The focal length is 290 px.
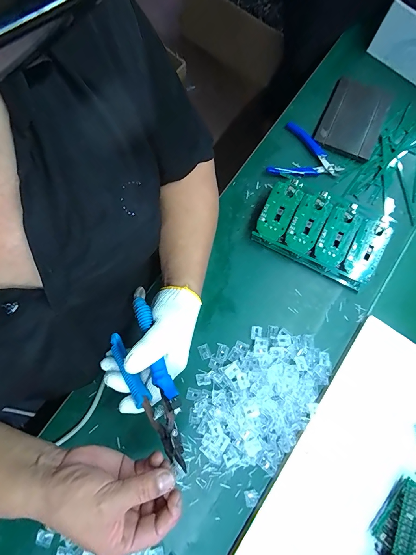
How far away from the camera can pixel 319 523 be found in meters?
0.401

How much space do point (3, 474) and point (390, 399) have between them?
1.608 ft

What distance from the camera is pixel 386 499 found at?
1.288 feet

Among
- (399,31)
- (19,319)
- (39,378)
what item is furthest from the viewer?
(399,31)

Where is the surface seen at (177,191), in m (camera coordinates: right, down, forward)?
(-0.041, -0.116, 0.395)

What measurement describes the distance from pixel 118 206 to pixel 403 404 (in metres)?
0.466

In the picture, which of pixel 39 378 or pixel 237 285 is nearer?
pixel 39 378

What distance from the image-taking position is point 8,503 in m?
0.275

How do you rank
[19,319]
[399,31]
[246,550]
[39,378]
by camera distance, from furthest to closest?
[399,31]
[246,550]
[39,378]
[19,319]

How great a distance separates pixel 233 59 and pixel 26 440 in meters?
1.177

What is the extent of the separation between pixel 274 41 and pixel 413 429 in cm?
102.4

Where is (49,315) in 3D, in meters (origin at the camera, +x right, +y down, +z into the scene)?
(-0.138, 0.033, 0.256)

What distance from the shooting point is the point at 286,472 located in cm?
43.5

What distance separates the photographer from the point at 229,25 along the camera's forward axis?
37.20 inches

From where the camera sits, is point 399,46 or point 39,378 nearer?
point 39,378

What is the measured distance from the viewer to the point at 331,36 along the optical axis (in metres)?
0.496

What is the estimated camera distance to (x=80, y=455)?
309 millimetres

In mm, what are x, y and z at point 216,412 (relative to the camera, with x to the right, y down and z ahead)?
(11, 189, 408)

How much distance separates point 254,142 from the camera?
110.7cm

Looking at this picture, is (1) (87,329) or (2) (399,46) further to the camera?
(2) (399,46)

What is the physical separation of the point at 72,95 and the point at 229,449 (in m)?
0.426

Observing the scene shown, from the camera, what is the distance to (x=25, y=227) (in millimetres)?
202

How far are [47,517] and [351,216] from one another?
1.683ft
